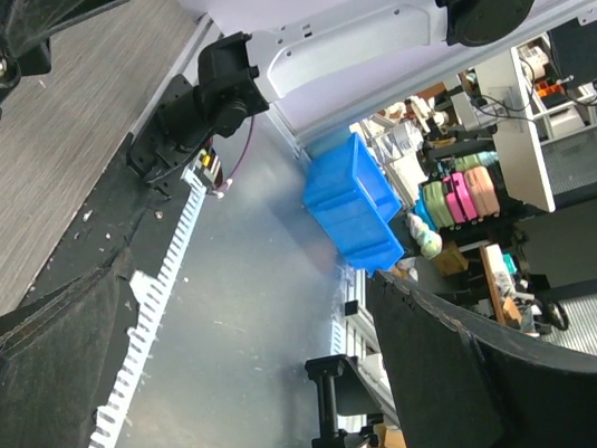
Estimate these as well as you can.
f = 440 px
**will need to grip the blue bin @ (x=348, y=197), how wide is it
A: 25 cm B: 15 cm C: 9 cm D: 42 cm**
A

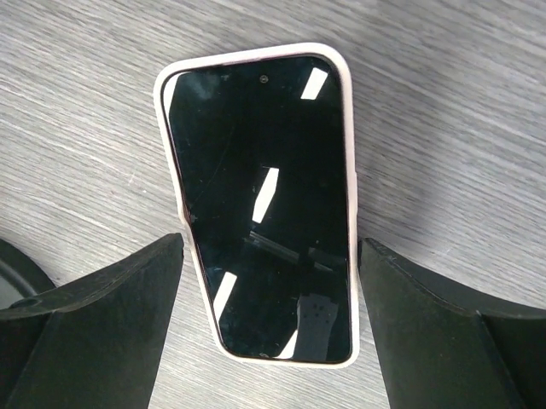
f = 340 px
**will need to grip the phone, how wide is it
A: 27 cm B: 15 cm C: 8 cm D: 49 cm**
C

